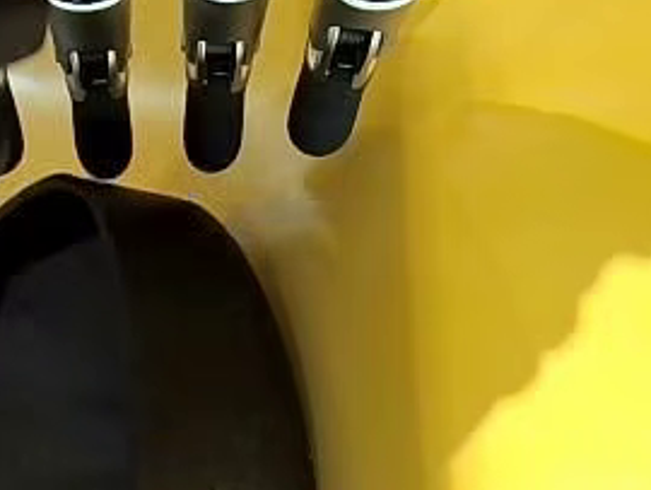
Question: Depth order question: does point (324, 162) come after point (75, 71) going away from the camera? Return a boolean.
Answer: true

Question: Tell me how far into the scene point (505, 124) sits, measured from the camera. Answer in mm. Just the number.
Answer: 142

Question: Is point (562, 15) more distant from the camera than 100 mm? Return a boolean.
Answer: true

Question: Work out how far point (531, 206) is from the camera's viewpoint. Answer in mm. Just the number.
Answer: 138

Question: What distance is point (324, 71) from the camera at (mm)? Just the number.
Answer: 139

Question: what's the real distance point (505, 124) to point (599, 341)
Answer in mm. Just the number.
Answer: 39

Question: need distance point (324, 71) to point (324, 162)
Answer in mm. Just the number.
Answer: 36

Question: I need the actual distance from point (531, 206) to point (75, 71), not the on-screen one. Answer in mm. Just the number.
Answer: 88

